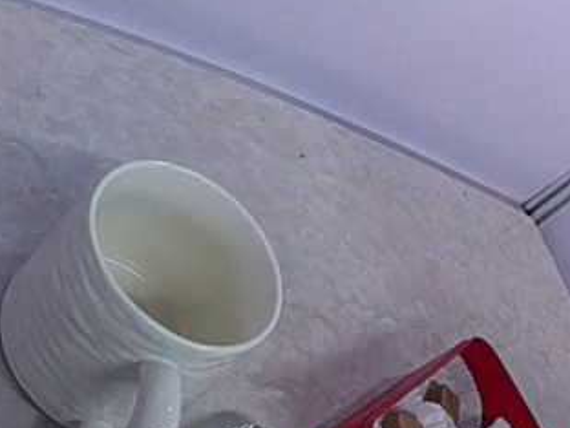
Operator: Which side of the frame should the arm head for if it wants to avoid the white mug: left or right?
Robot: right
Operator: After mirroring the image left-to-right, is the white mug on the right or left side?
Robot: right
